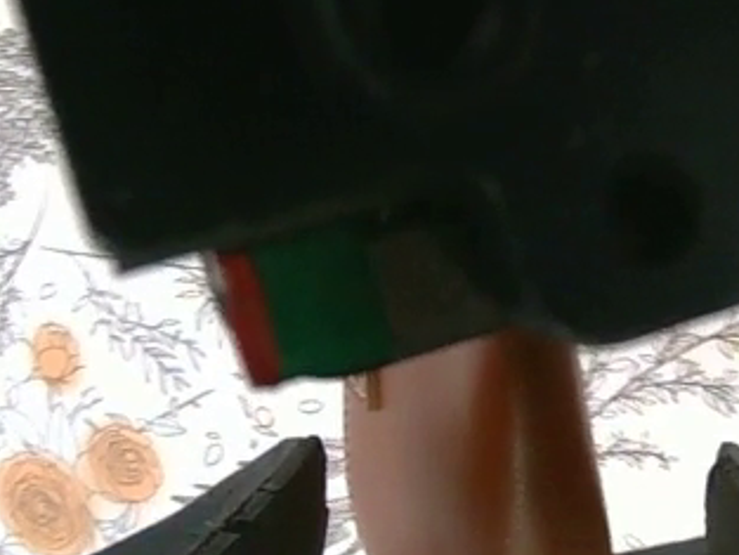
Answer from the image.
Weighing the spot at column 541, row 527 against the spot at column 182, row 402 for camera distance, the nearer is the spot at column 541, row 527.
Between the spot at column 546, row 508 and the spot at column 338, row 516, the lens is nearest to the spot at column 546, row 508.
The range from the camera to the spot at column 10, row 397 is 34cm.
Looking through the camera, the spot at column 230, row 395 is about 30cm away.
